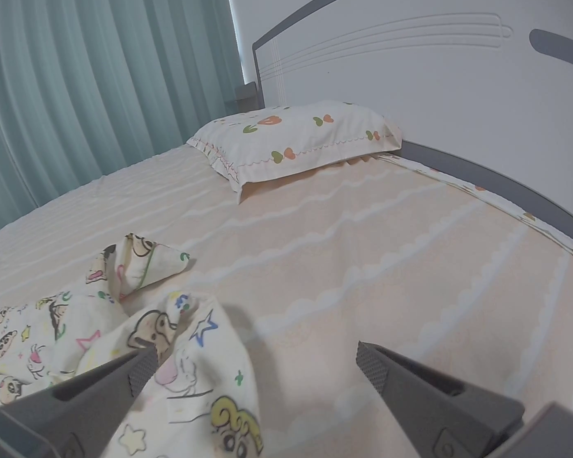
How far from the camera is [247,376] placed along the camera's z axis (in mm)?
96

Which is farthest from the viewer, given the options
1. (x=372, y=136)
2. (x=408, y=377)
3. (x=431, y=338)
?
(x=372, y=136)

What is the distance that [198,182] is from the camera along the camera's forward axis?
0.436 meters

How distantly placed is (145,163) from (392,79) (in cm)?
95.9

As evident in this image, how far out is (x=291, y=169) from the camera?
1.205 ft

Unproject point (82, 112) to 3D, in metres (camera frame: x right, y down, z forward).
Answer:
(-1.183, -0.741, 0.825)

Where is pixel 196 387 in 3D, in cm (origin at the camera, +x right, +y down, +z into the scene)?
(-4.9, 9.1, 9.5)

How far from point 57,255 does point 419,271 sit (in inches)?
22.27

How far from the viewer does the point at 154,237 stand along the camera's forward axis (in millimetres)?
272

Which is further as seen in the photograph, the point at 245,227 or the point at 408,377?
the point at 245,227

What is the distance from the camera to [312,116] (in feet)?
1.332

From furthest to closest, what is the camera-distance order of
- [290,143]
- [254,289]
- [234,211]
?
[290,143]
[234,211]
[254,289]

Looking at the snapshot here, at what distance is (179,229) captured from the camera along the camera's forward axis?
0.280 m

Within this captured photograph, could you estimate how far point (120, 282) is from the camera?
0.541 ft

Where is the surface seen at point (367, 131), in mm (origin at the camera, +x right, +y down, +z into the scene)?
(180, -212, 437)

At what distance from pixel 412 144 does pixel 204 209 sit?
1.533ft

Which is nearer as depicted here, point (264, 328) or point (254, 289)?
point (264, 328)

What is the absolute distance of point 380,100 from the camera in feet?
1.556

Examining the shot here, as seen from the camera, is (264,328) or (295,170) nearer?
(264,328)

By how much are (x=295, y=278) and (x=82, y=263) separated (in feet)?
1.069

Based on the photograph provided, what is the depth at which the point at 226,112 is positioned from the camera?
1.374m

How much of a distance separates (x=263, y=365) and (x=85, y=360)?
12.0cm

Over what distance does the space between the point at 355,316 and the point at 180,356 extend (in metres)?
0.127
